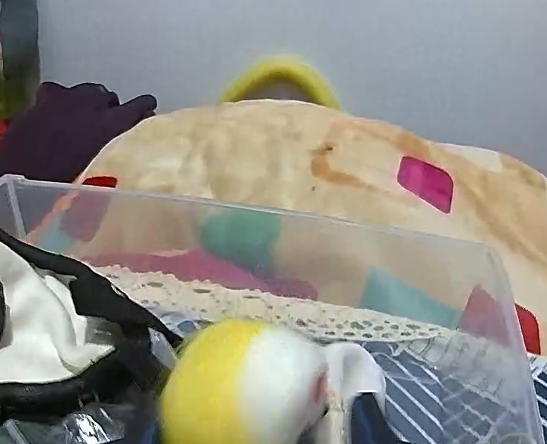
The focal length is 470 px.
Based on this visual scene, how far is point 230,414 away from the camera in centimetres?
9.7

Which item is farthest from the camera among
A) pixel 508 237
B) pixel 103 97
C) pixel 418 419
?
pixel 103 97

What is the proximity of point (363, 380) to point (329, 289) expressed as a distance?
0.090 m

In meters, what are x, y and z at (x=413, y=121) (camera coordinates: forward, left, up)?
(1.398, -0.434, 0.321)

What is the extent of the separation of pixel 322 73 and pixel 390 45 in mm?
229

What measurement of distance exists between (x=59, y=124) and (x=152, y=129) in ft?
0.535

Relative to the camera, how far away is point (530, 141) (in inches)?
52.21

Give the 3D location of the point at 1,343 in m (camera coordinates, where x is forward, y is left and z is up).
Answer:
(0.132, 0.090, -0.038)

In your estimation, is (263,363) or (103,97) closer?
(263,363)

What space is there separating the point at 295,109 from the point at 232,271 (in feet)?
1.754

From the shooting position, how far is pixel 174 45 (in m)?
1.434

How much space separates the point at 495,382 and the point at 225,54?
1424 mm

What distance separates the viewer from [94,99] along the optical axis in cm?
82.8

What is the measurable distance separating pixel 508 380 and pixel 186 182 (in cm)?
50.2

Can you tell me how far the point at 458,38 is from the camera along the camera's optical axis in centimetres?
123.6

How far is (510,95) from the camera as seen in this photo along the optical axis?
1277 mm

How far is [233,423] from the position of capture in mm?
96

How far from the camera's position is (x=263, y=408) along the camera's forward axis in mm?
98

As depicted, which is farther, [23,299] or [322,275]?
[322,275]

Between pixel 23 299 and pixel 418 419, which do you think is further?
pixel 418 419

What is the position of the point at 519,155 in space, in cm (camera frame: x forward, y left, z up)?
(136.0, -79.1, 23.8)

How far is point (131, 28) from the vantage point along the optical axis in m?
1.426

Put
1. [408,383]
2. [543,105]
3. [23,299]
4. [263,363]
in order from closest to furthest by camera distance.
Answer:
[263,363]
[23,299]
[408,383]
[543,105]
